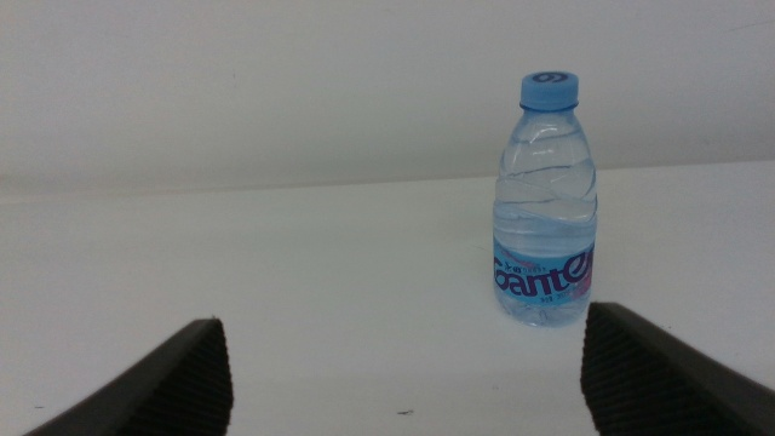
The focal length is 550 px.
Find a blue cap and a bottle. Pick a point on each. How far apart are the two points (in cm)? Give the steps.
Blue cap: pixel (550, 86), depth ≈ 30.7 cm
Bottle: pixel (545, 207), depth ≈ 32.8 cm
Difference across the image ≈ 6.7 cm
Depth difference = 32.8 − 30.7 = 2.1 cm
Straight-line distance = √(difference across the image² + depth difference²) = √(6.7² + 2.1²) = 7.0 cm
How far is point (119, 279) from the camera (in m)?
0.477
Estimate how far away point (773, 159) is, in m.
0.643
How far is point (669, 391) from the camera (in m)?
0.086
